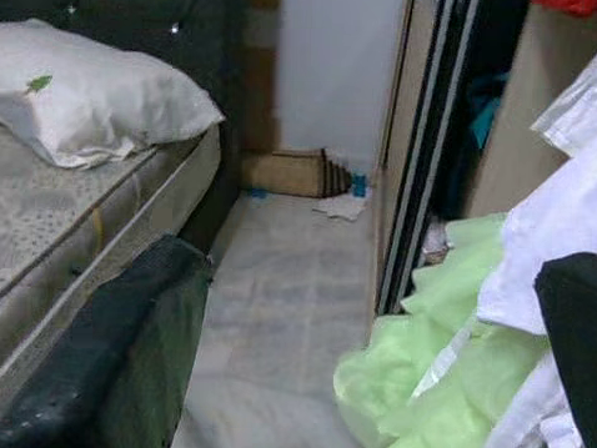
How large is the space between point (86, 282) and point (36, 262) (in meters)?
0.087

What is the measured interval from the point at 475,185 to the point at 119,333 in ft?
3.303

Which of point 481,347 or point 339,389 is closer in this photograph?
point 481,347

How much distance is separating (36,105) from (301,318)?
71.2cm

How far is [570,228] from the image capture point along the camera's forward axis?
1.147ft

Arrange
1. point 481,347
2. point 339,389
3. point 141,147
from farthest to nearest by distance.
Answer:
point 141,147
point 339,389
point 481,347

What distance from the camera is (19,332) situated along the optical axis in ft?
2.180

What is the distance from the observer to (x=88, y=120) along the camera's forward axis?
95.6 cm

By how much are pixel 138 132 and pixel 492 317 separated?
0.825m

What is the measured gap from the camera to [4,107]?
1.023 m

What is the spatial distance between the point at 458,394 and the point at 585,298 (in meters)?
0.453

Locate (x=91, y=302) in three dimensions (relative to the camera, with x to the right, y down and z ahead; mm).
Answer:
(-29, 11, 73)

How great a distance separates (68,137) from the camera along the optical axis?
0.945 metres

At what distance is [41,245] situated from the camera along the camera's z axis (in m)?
0.760

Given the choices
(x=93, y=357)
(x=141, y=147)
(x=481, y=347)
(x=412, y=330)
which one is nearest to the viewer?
(x=93, y=357)

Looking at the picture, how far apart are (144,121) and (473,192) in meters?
0.662

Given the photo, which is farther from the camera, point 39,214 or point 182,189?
point 182,189

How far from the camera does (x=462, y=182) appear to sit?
1027 millimetres

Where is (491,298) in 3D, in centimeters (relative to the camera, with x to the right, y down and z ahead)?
(15.6, 6.1, 40.2)

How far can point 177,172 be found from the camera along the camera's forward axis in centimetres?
110.5

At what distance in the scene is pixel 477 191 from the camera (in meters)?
0.991

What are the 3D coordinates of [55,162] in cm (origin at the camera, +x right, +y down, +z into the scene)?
(-43.8, -11.0, 96.2)

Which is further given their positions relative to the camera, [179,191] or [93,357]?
[179,191]
